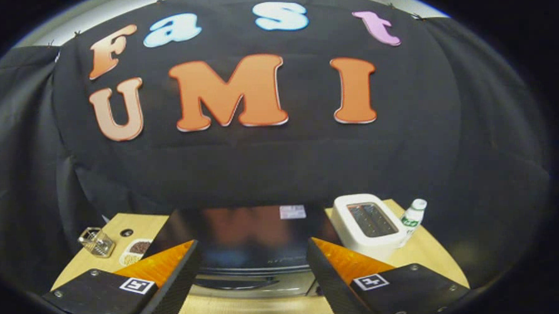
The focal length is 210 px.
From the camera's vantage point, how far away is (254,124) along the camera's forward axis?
642 mm

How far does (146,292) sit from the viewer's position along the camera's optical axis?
0.173 ft

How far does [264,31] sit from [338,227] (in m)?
0.689

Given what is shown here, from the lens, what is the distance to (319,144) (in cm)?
67.9

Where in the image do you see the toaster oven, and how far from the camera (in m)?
(247, 234), 0.341 m

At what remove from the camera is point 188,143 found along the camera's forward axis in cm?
65.0

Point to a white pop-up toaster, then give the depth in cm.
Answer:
(370,225), 40.5 cm

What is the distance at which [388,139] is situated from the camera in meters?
0.687

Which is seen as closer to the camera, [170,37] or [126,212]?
[170,37]

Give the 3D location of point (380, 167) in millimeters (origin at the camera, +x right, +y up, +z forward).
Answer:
(390, -40, 719)

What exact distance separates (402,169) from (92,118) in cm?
129.5

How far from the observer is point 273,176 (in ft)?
2.307

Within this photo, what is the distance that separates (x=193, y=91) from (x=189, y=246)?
605 millimetres

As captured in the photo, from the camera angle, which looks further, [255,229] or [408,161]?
[408,161]

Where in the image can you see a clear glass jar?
[97,242]

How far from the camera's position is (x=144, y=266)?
0.266ft

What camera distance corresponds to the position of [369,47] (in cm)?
59.1

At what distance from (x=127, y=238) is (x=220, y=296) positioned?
49.0cm

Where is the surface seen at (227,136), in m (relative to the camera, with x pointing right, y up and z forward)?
(-0.167, 0.078, 0.652)

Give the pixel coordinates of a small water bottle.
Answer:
[412,215]
